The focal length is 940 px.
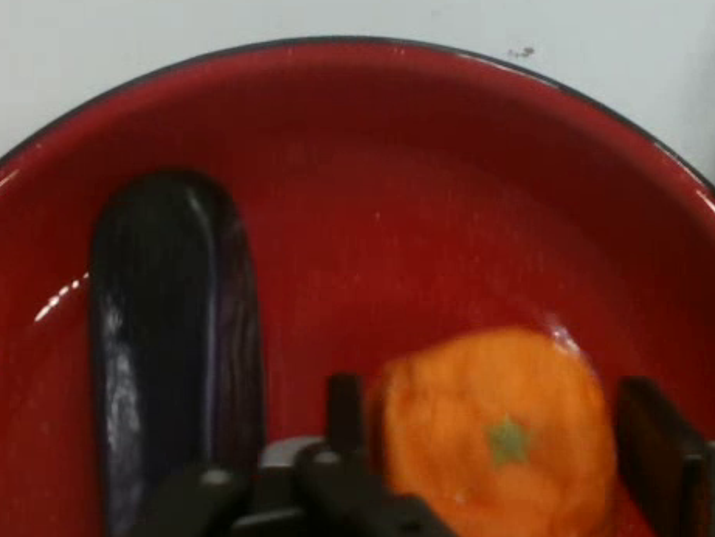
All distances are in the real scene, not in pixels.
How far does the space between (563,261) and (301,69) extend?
8.5 centimetres

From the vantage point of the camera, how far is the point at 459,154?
25.1 cm

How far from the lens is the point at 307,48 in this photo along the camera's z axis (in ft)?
0.783

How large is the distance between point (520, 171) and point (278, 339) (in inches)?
3.10

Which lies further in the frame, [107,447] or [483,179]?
[483,179]

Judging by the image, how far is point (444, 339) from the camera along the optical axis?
0.249 meters

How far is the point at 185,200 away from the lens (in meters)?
0.237

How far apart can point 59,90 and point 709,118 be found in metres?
0.195

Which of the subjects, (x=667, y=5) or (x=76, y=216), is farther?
(x=667, y=5)

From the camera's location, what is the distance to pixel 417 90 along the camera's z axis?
9.46 inches

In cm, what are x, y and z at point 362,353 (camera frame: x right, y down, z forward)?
(0.1, 2.3, 25.2)

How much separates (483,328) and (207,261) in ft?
0.245

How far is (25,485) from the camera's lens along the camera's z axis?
9.68 inches

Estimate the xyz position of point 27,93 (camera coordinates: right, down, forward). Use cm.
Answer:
(-10.4, -5.5, 29.5)

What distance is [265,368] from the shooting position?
25.1 cm

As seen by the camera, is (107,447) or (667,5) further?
(667,5)

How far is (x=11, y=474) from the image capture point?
0.247m

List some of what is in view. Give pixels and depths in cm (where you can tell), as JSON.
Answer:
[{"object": "orange fruit", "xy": [501, 438]}, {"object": "aubergine", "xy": [171, 329], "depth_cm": 22.4}, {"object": "red plate", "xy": [489, 176], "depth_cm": 25.1}]
